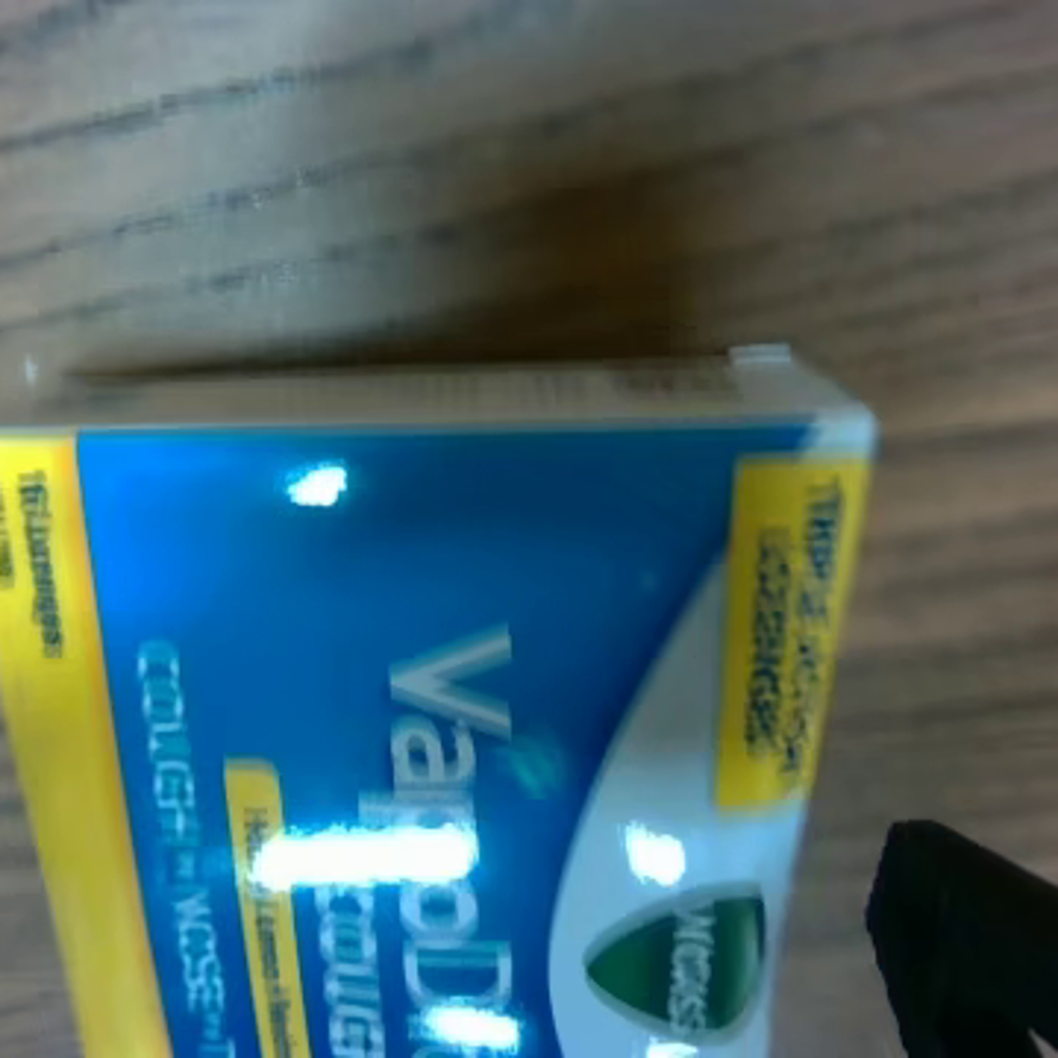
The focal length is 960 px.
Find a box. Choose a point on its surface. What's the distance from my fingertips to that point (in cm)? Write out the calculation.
Where the fingertips would meet: pixel (403, 875), depth ≈ 9.5 cm
Box: pixel (409, 615), depth ≈ 8.5 cm
Forward = object depth - fingertip depth = 8.5 - 9.5 = -1.0 cm
Right of the fingertips ≈ 0.1 cm
Down from the fingertips ≈ -2.7 cm
Distance = √(forward² + right² + down²) = √((-1.0)² + 0.1² + (-2.7)²) = 2.9 cm
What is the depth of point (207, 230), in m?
0.103
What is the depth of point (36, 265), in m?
0.105
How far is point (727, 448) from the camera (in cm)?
8.0
